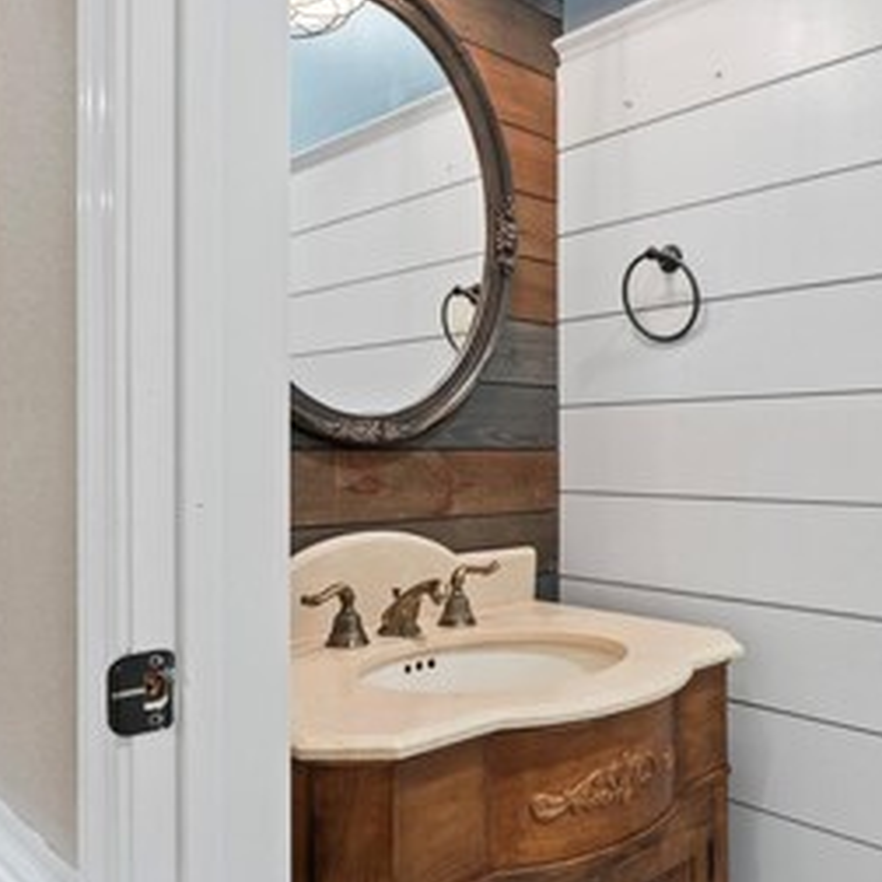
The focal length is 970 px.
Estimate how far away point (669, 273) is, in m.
1.71
